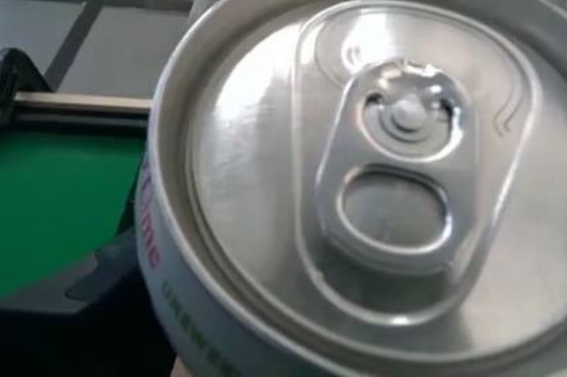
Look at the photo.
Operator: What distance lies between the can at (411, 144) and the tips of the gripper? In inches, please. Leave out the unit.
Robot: 1.7
